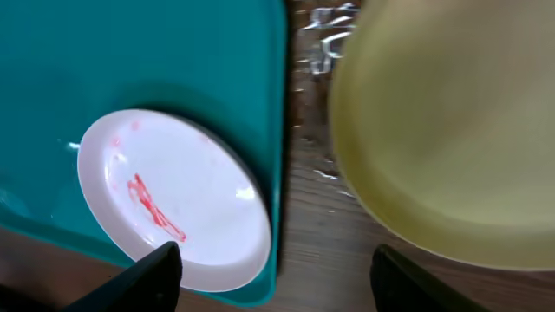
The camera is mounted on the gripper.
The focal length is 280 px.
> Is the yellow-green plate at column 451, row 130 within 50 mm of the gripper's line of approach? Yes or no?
no
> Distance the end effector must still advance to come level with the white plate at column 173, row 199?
0.150 m
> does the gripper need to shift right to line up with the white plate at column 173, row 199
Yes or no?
no
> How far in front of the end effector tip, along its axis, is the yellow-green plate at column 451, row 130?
0.088 m
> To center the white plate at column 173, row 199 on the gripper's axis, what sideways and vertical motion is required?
0.096 m to the left / 0.077 m down
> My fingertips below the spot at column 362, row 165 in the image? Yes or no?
yes
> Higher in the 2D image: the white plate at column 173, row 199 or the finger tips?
the white plate at column 173, row 199
